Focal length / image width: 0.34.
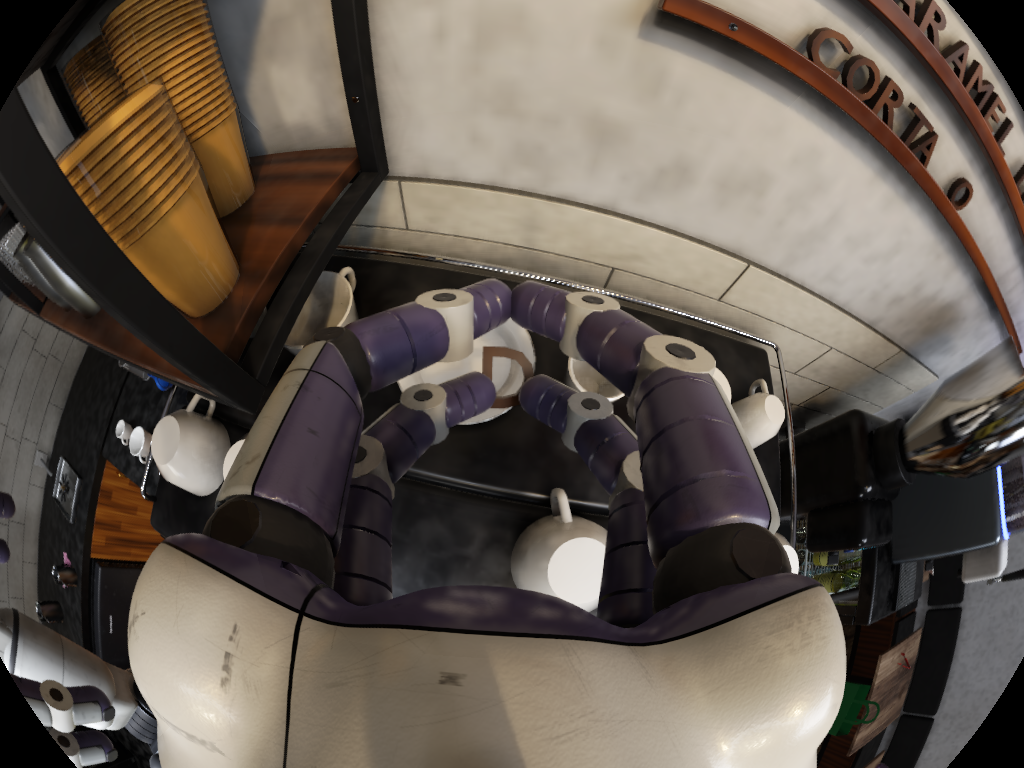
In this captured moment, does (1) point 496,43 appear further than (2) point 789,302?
No

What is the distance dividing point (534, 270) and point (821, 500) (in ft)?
2.10

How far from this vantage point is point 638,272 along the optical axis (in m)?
0.38

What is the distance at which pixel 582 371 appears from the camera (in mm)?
349

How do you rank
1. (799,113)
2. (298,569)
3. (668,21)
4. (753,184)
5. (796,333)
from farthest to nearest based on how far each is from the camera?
1. (796,333)
2. (753,184)
3. (799,113)
4. (668,21)
5. (298,569)

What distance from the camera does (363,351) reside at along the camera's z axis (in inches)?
4.54

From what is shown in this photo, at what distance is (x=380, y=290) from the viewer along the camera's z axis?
381 millimetres

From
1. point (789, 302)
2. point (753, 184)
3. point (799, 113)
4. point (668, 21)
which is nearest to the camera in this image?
point (668, 21)

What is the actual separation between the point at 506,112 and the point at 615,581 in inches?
13.26

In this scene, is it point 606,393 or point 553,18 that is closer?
point 553,18

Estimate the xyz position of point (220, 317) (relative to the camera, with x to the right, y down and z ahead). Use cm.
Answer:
(-21.3, -4.9, 19.0)

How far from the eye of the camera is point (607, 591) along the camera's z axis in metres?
0.10

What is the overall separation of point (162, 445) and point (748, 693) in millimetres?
421

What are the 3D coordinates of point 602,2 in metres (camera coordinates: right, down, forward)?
(0.064, -0.271, 0.134)

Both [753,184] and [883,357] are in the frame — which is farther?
[883,357]

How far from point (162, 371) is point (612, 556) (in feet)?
1.03

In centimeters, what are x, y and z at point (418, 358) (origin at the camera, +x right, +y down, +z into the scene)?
(-3.6, -1.0, 13.2)

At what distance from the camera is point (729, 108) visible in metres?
0.18

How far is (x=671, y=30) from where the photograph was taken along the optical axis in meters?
0.14

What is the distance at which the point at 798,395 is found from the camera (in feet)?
1.77

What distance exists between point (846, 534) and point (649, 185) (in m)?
0.63

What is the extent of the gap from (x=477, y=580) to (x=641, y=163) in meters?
0.40

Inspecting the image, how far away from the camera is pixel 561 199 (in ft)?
1.05
